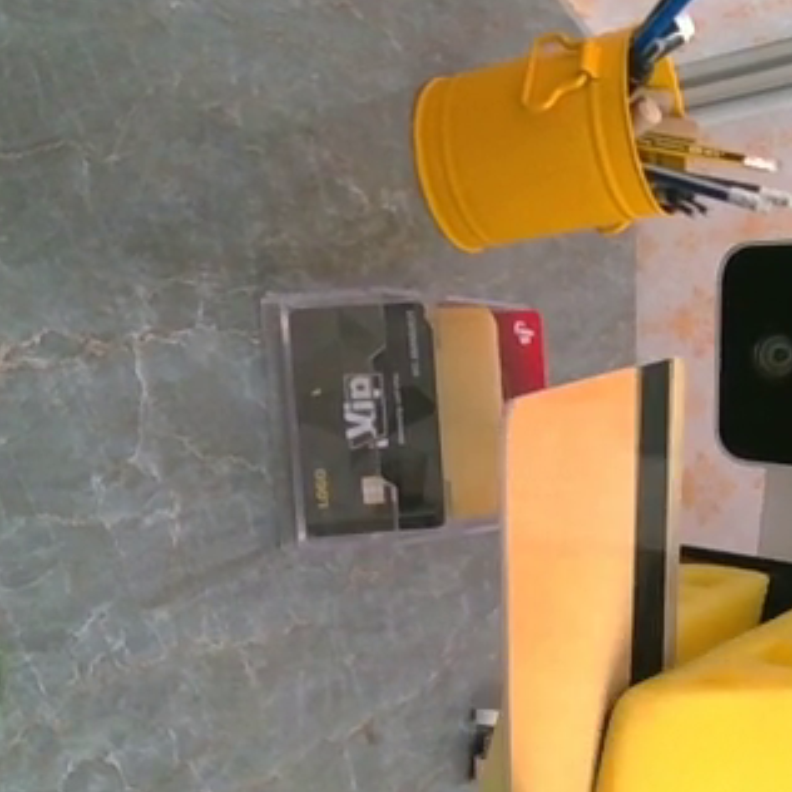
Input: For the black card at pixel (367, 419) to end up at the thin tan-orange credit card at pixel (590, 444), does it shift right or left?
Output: right
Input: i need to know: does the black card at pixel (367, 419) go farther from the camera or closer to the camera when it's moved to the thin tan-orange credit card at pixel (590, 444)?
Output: closer
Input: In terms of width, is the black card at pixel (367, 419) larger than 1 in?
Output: yes
